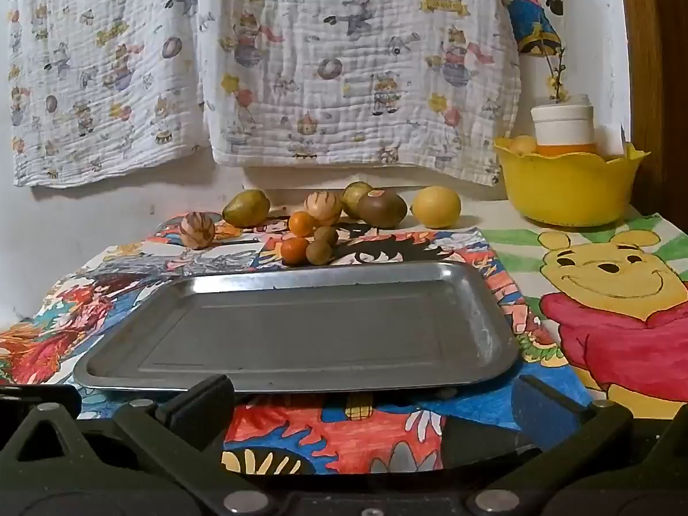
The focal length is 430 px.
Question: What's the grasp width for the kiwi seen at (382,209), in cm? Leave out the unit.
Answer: 6.1

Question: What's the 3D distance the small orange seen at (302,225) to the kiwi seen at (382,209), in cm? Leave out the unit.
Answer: 10.6

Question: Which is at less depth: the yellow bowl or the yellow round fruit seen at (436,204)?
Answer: yellow bowl

